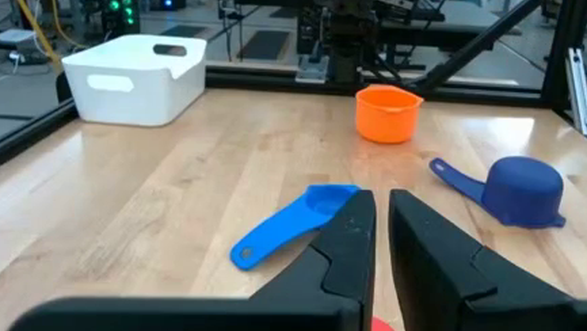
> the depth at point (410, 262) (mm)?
I'd say 83 mm.
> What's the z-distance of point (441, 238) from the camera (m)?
I'd say 0.076 m.
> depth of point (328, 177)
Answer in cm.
That's 48.8 cm.
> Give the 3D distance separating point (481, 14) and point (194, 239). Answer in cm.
Somewhere around 114.4 cm.
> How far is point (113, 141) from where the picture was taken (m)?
Looks like 0.562 m.
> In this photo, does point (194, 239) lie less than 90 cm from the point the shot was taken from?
yes
